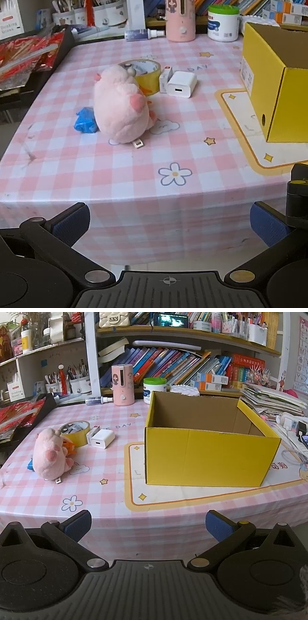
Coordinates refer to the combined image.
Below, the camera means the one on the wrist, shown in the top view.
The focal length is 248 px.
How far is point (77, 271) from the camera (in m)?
0.061
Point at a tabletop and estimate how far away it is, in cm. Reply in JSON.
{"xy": [137, 181], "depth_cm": 29.5}
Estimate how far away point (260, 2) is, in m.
0.737
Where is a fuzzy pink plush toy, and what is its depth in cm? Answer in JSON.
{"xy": [122, 104], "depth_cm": 29.1}
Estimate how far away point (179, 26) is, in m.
0.631
